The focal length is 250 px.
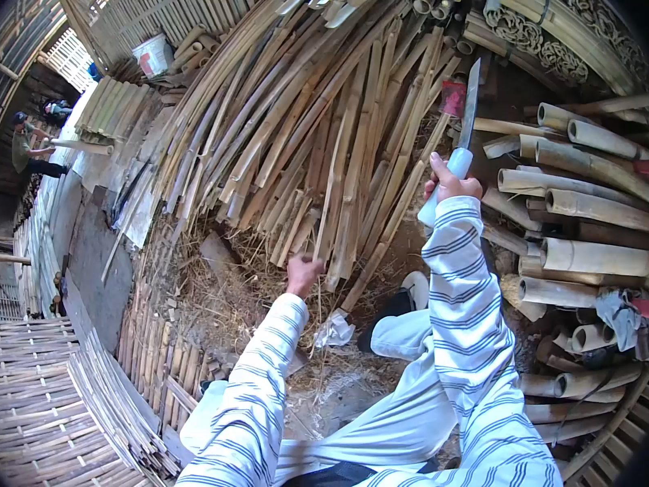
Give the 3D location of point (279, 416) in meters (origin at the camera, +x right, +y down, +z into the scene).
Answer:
(-0.065, 0.265, 0.312)

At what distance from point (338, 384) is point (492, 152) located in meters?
0.949

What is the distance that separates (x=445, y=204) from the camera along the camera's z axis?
0.282m

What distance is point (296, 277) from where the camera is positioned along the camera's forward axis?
0.558 meters

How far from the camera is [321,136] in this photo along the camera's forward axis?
670mm

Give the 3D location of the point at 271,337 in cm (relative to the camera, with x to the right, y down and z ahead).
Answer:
(-9.4, 17.0, 42.4)

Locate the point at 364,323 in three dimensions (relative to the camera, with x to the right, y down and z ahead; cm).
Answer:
(13.3, 26.2, 78.6)

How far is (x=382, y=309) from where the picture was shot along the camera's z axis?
2.496 feet

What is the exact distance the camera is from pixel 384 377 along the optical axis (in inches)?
29.41

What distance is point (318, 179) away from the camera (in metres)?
0.682

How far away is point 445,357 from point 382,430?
0.626 ft

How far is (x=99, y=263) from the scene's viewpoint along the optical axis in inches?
48.47

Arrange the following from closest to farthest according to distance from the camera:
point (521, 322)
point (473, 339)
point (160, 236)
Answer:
point (473, 339) → point (521, 322) → point (160, 236)

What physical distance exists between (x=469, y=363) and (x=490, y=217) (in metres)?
0.575

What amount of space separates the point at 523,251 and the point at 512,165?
0.973 ft

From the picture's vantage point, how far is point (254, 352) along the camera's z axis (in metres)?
0.389

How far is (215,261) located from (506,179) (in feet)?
3.323

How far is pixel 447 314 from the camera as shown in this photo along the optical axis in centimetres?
30.9

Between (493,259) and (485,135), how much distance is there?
0.405 metres

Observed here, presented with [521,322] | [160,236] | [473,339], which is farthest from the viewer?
[160,236]

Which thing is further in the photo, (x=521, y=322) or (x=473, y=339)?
(x=521, y=322)
